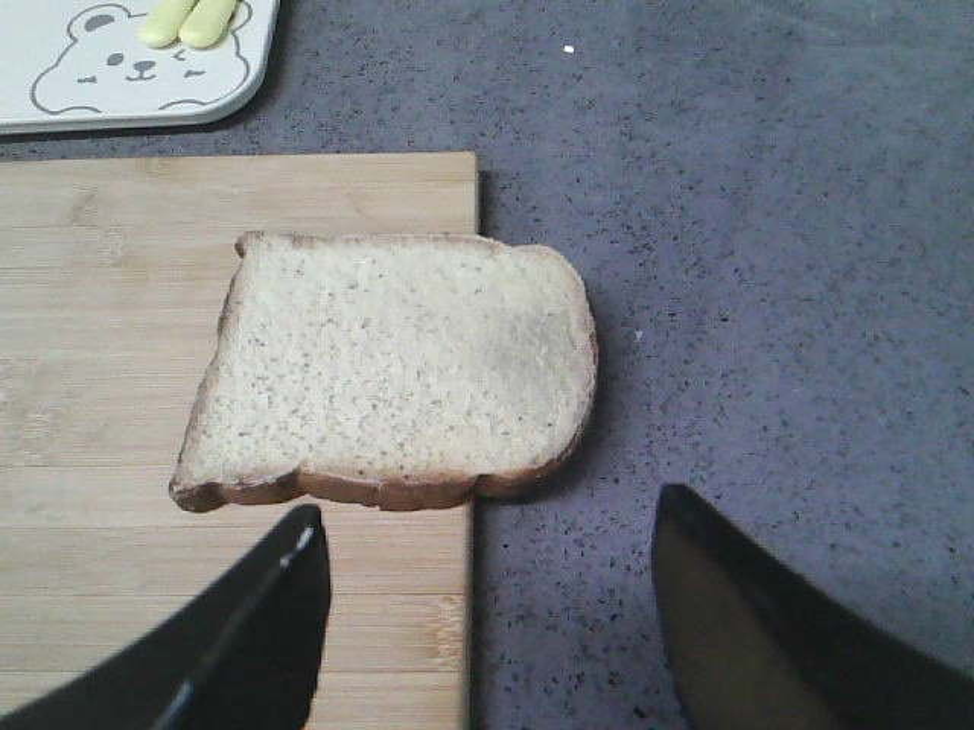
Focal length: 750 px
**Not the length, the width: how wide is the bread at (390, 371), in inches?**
5 inches

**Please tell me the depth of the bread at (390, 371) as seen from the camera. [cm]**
26 centimetres

